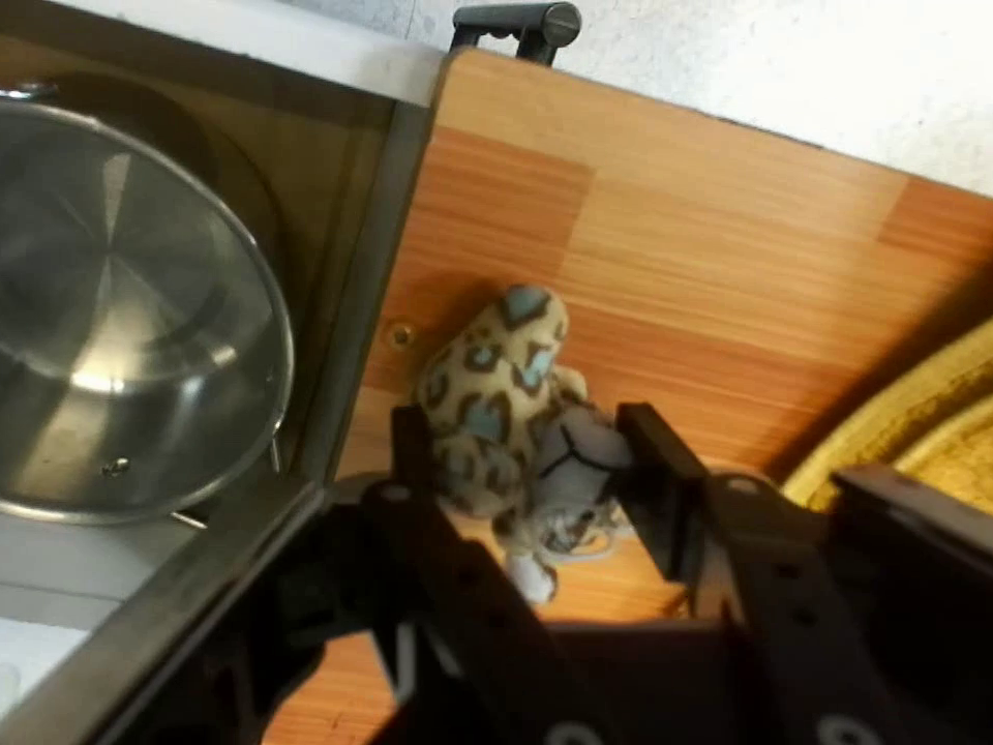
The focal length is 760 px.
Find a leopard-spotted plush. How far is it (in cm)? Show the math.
Pixel: (495, 389)
Edges: (434, 356), (544, 426)
Size in pixels = sqrt((544 - 434)**2 + (426 - 356)**2) = 130 px
Real size ~ 2.8 cm
Distance from the camera = focal length * real size / size in pixels = 760 * 2.8 / 130 = 16.4 cm
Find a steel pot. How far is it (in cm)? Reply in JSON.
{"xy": [36, 322], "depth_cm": 24.9}
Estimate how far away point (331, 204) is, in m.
0.242
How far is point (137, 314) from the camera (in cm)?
25.2
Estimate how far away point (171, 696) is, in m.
0.080
